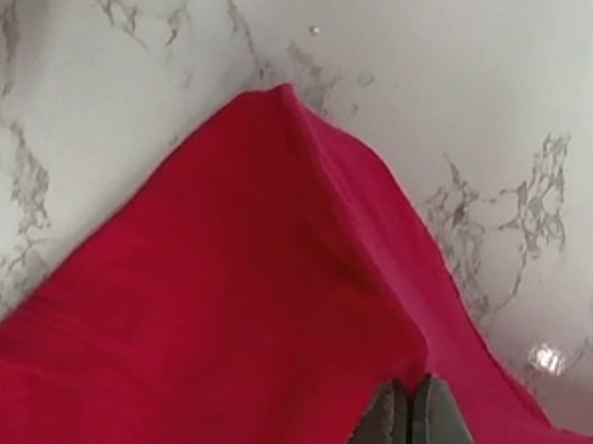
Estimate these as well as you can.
camera to the cloth @ (206,362) distance pls
In inches, please. No need to be exact.
11
Compute the norm of the vector from point (294,79) to point (19,215). In inches, please. No need to be exact.
4
What is the distance between the camera and point (129,69)? In inches, please. No need to be exact.
11
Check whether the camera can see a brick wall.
no
